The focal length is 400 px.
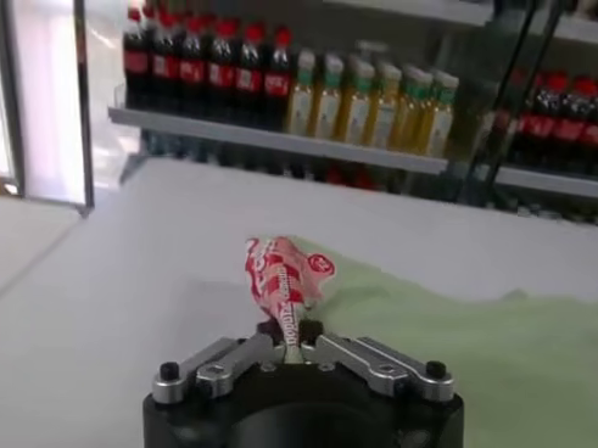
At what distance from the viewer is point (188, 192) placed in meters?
0.46

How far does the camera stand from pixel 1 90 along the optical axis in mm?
1565

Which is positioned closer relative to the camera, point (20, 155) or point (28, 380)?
point (28, 380)

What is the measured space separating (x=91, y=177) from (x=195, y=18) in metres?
0.48

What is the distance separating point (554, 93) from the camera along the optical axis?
1.06m

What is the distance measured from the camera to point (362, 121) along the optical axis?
1.05 meters

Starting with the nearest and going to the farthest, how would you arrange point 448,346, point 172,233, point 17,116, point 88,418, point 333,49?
point 88,418 → point 448,346 → point 172,233 → point 333,49 → point 17,116

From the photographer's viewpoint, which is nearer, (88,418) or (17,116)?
(88,418)

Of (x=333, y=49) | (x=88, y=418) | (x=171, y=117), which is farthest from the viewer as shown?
(x=333, y=49)

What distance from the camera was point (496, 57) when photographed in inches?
37.68

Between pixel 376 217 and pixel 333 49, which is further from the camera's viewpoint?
pixel 333 49

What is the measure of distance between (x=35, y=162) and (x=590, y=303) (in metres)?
2.01

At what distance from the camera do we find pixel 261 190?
50.1 centimetres

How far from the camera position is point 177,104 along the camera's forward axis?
3.357 ft

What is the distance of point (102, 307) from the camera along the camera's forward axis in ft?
0.88

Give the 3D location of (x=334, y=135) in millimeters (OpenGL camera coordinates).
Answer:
(90, 232, -1074)

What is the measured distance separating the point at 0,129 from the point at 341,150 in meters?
1.57

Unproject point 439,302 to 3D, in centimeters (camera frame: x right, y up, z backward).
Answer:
(11.7, -6.6, -34.9)

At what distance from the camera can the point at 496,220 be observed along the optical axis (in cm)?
54.8

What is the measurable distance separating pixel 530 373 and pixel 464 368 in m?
0.04

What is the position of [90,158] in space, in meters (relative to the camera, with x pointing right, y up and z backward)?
(-0.522, 0.163, -0.964)

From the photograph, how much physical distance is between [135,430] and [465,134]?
1.02 meters

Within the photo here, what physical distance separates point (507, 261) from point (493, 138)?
0.63 metres
